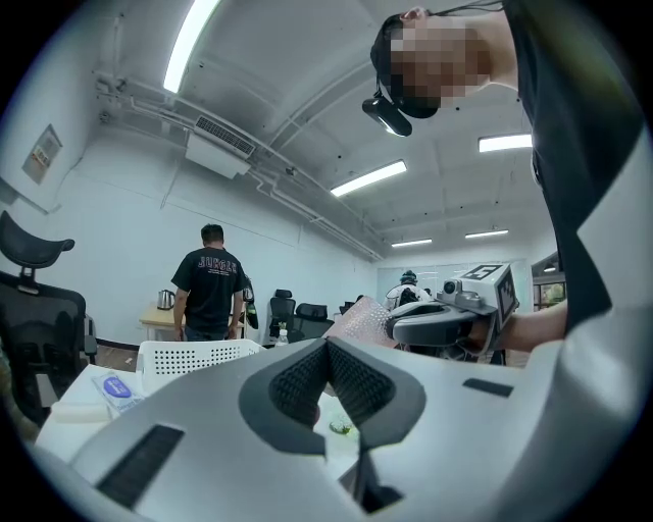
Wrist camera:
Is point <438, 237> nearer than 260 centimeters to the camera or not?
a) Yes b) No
b) No
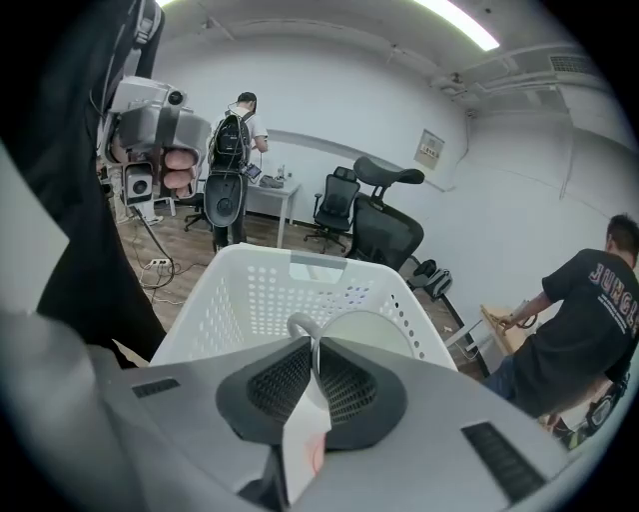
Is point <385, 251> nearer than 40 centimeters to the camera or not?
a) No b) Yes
a) No
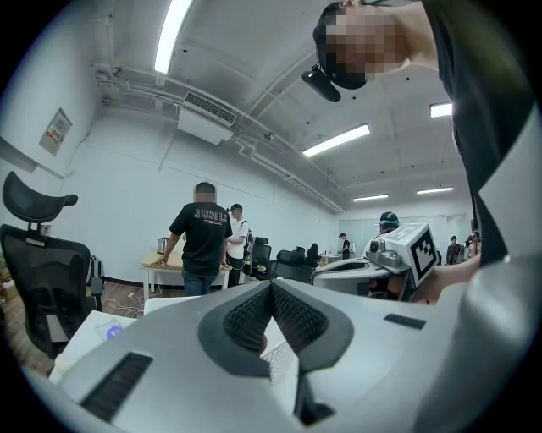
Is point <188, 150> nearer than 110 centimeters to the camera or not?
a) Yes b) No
b) No
